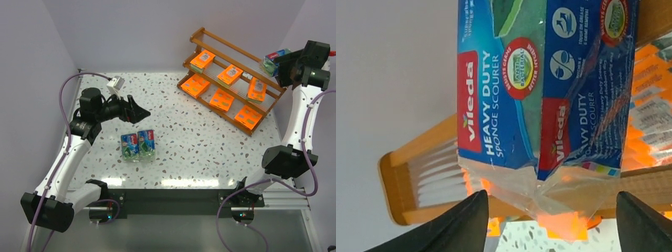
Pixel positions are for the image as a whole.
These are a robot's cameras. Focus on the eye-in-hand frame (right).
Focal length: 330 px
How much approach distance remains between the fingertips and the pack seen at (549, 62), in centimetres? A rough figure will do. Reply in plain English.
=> Along the tool axis, the pack seen at (549, 62) sits beyond the tool tip by 3 centimetres.
